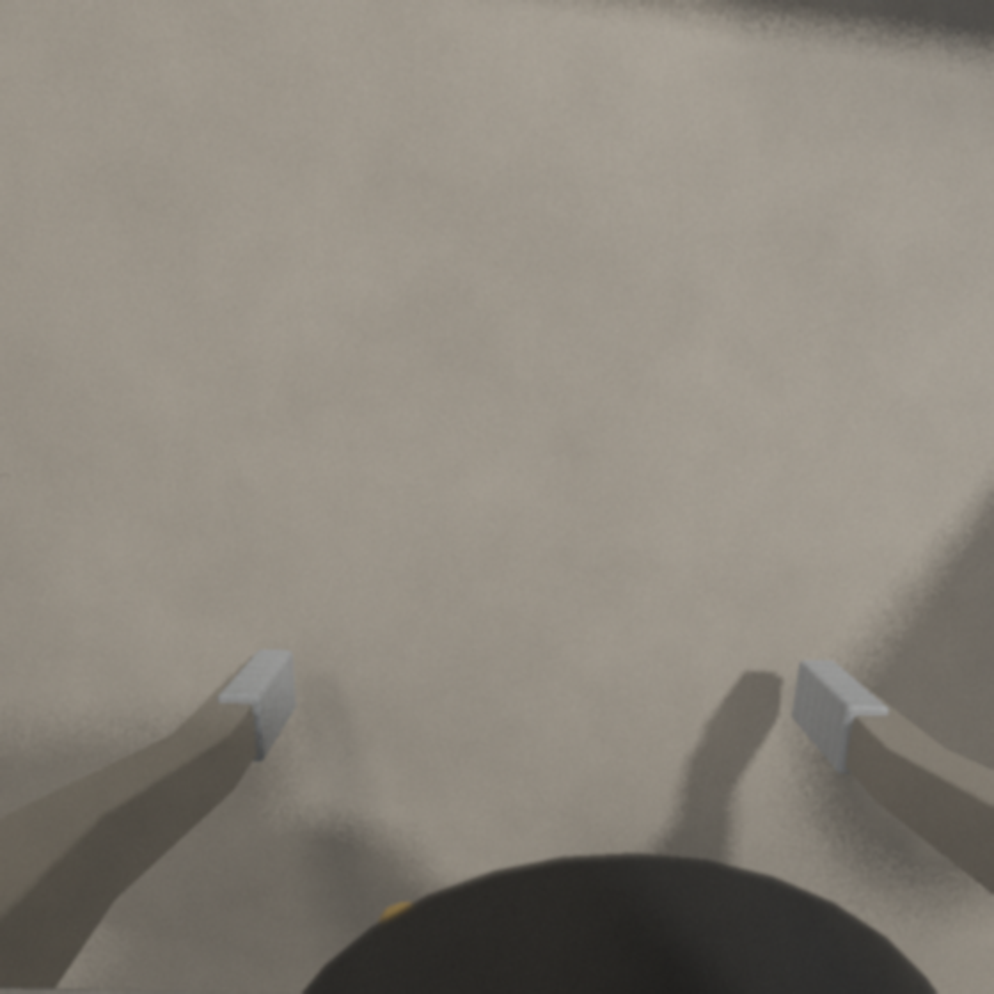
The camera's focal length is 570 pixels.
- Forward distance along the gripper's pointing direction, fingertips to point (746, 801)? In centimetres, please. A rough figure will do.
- ~1 centimetre
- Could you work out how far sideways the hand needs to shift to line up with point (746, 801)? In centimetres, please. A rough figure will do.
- right: 5 centimetres
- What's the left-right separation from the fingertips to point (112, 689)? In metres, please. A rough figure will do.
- left: 0.10 metres
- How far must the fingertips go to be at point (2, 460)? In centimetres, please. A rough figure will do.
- ~13 centimetres
